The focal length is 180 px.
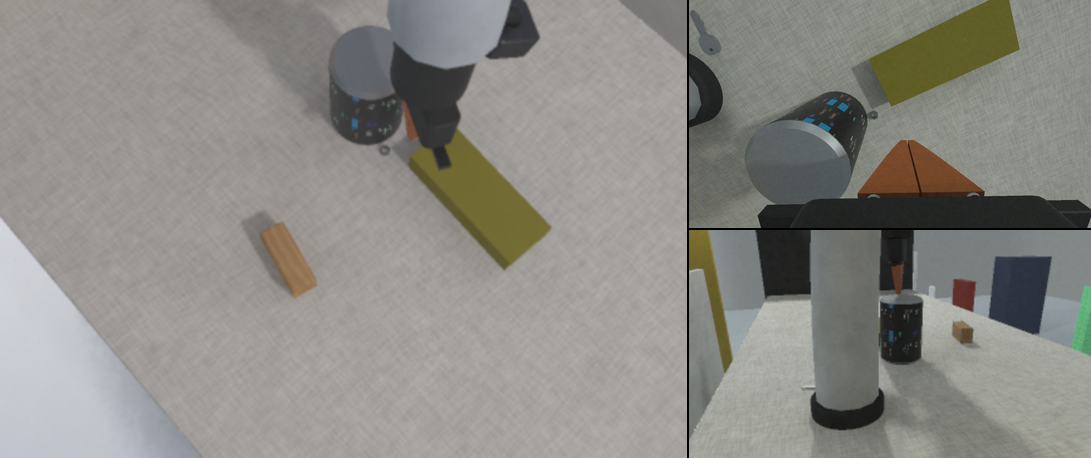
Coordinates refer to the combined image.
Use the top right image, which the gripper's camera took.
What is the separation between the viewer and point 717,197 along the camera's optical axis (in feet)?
0.861

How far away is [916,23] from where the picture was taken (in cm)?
19.2

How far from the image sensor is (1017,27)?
0.194 metres

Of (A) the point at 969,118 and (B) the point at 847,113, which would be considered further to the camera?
(A) the point at 969,118

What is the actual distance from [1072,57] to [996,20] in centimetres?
11.9

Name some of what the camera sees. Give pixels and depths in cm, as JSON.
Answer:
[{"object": "block", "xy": [946, 51], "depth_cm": 17.5}, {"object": "key", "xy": [705, 37], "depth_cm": 19.3}, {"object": "nut", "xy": [873, 117], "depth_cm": 22.2}, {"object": "can", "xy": [808, 151], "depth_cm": 11.6}]

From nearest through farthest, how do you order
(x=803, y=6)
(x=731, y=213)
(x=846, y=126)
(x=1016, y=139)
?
(x=846, y=126) < (x=803, y=6) < (x=1016, y=139) < (x=731, y=213)

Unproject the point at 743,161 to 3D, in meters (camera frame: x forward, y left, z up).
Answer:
(0.244, 0.203, -0.065)

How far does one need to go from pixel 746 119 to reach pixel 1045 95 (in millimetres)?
377

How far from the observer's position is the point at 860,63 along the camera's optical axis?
20.5cm

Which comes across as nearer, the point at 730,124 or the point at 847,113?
the point at 847,113

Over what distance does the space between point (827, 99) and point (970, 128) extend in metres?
0.180

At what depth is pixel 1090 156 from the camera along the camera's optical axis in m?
0.244

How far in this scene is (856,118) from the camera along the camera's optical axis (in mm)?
173

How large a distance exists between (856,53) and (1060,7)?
0.738ft

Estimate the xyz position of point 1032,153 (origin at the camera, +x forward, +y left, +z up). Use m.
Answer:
(0.242, -0.196, -0.055)

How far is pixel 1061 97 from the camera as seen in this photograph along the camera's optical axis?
0.218 m

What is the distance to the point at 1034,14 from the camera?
190 mm
